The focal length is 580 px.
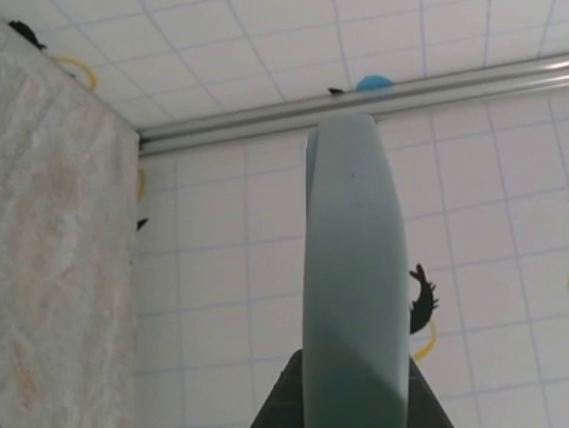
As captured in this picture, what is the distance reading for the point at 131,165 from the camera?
0.723 m

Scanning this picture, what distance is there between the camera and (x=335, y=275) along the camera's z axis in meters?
0.067

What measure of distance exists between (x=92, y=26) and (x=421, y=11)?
0.331 meters

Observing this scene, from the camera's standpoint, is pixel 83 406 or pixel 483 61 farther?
pixel 483 61

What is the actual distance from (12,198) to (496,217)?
51.0 cm

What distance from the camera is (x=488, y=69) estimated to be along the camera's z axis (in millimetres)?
695

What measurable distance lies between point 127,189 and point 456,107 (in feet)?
1.373

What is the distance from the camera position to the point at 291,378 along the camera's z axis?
0.081 metres

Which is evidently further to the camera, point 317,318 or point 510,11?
point 510,11

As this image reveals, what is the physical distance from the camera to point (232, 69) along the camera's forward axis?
0.671m

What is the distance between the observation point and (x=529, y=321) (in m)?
0.641

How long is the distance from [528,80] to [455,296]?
278 mm

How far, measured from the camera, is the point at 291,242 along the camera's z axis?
2.413 ft

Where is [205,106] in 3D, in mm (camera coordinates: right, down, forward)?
(-100, -138, 753)

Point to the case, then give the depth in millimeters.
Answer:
(351, 250), 68 millimeters

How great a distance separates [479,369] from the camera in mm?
643

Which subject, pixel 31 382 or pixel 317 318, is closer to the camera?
pixel 317 318

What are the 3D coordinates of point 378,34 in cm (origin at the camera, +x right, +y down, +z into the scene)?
(10.2, -19.5, 62.0)
